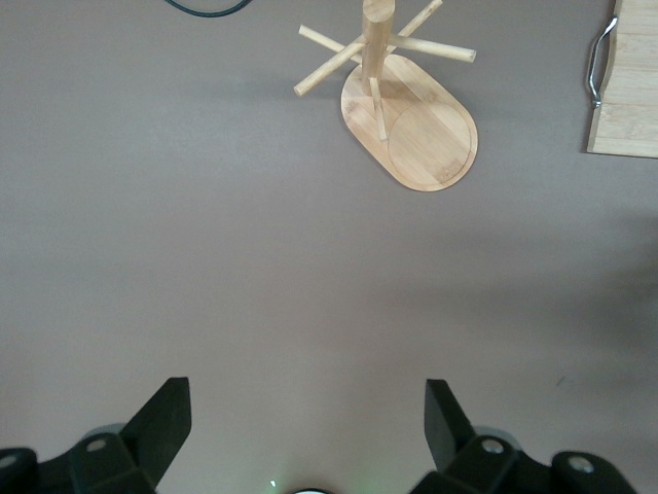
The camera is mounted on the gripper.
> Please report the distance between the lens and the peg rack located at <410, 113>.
57.1 cm.
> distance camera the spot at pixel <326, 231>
61.8 cm.
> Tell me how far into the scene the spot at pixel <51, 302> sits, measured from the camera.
66.7 cm.
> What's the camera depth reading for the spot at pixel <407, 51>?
56.4 cm.
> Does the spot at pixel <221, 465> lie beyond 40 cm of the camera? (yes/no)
Yes.
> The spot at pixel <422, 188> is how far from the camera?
59.0 cm.
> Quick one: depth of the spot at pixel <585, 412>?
64.7 cm.
